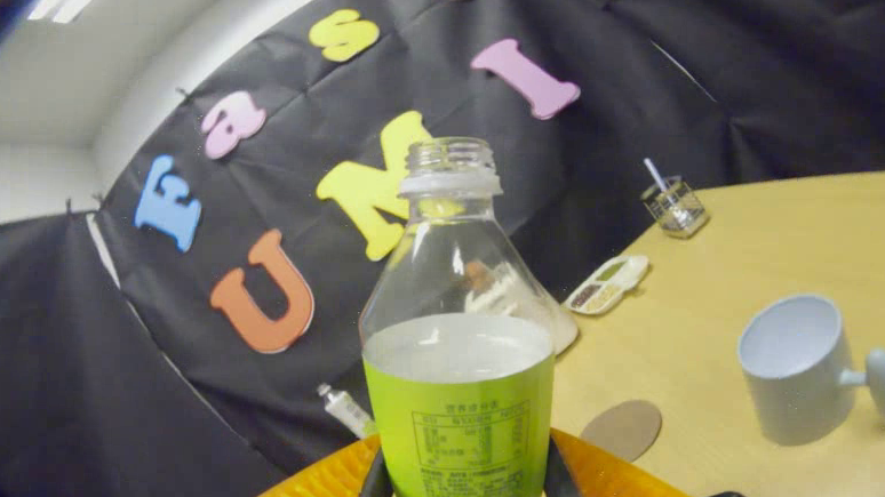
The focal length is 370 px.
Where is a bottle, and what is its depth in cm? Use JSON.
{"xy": [456, 353], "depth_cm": 9.6}
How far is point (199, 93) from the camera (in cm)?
88.1
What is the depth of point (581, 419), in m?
0.370
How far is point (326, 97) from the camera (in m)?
0.870
